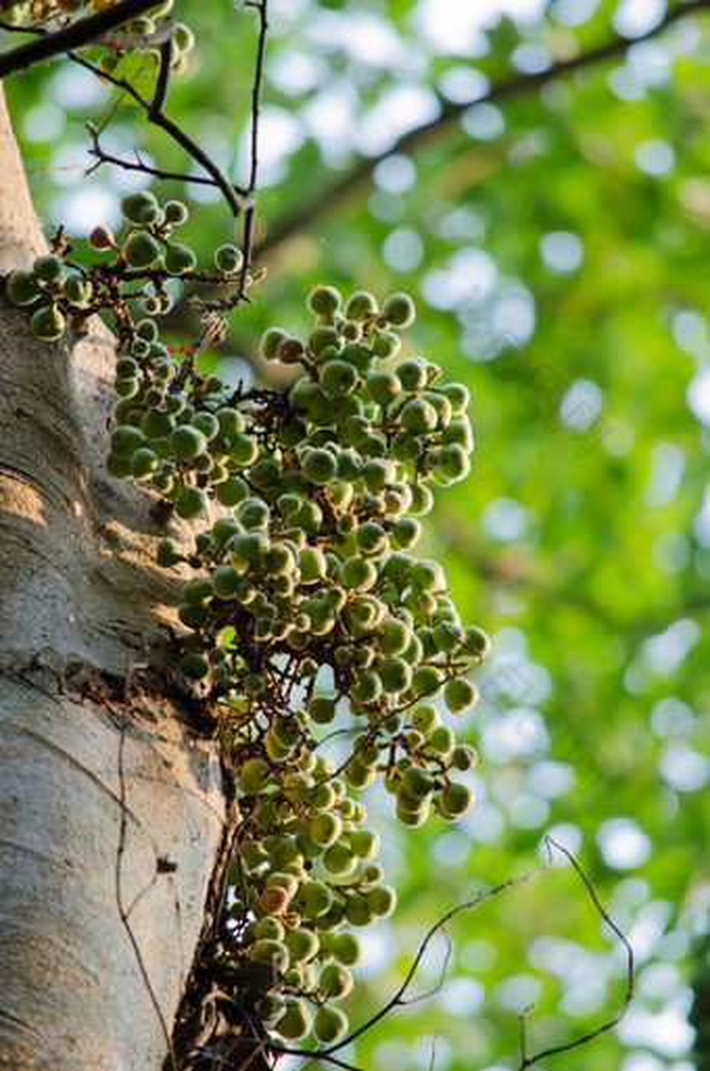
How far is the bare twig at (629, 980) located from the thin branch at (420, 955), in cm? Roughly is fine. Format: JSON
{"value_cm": 13}
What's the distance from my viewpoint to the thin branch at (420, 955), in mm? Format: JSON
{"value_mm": 1068}
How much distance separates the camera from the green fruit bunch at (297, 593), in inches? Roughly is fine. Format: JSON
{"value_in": 45}
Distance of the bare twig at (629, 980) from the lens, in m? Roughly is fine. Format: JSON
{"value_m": 1.06}
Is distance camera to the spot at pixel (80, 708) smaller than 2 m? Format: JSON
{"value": true}
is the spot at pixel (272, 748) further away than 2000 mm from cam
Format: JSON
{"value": false}
